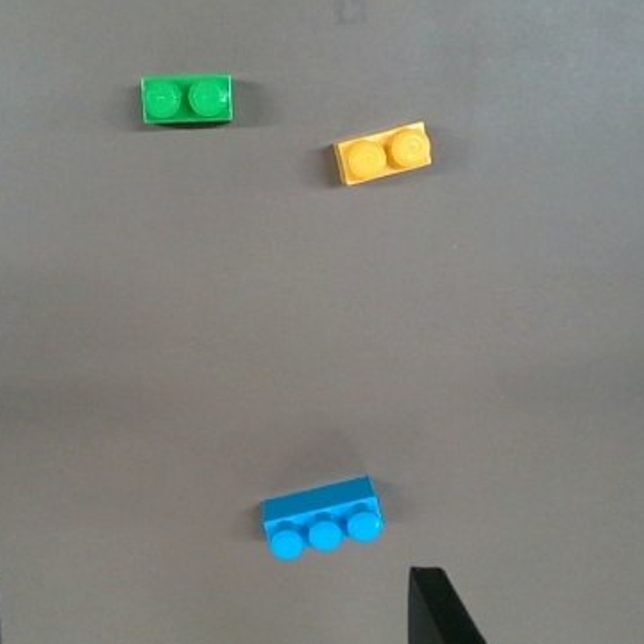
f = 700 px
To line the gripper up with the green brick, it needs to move 4.1 cm left.
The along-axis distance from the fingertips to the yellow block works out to 34.1 cm.
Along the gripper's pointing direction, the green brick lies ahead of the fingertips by 32.3 cm.
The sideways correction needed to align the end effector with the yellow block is 10.5 cm right.
